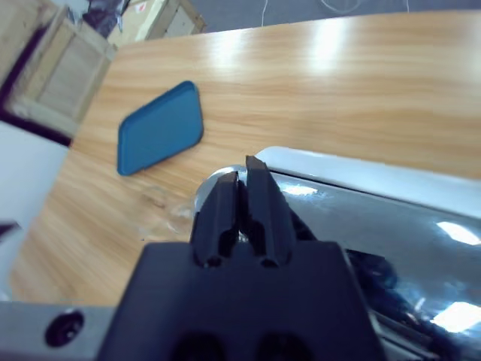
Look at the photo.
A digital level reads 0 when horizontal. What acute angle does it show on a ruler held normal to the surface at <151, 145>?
90 deg.
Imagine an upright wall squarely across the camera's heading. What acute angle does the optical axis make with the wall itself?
32 deg.
